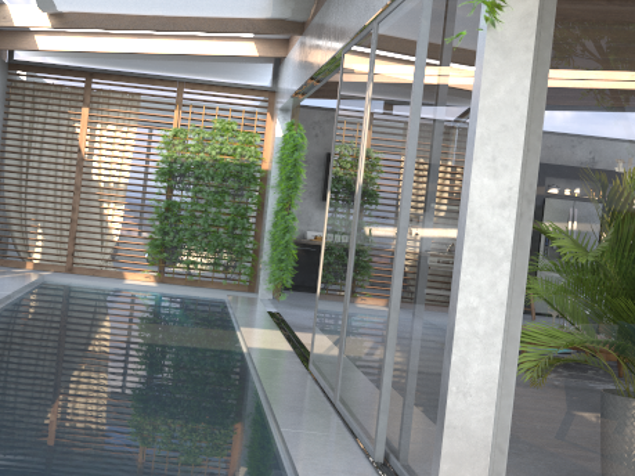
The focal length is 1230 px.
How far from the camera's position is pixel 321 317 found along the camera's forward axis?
1002 cm

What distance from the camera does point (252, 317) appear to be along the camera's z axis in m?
14.6

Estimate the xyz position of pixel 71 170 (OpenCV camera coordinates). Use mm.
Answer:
(-3741, -1020, 18393)

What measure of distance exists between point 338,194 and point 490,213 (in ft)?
15.0

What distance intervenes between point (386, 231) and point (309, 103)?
1335cm

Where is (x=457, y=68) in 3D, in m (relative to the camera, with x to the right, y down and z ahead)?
(0.69, -0.85, 6.19)

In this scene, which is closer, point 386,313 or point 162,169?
point 386,313

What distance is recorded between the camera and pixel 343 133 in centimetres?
981

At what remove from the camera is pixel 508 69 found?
5.23m

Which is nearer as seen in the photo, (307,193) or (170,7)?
(170,7)

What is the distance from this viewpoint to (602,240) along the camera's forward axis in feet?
17.6

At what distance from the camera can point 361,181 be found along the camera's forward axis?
8525mm

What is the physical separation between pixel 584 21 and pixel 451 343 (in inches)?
58.2

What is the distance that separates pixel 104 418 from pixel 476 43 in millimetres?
3341

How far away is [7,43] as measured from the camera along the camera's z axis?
16832 mm

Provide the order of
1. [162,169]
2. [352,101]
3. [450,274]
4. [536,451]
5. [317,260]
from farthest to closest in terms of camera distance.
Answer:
[317,260] → [162,169] → [352,101] → [450,274] → [536,451]

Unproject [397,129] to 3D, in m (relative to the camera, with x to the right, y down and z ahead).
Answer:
(0.47, -0.64, 7.26)

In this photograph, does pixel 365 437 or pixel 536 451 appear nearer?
pixel 536 451

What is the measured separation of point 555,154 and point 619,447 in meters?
1.28

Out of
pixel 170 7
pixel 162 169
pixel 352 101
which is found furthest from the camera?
pixel 162 169

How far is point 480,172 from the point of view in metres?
5.24

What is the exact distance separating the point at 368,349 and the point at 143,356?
140 inches

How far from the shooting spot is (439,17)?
680cm
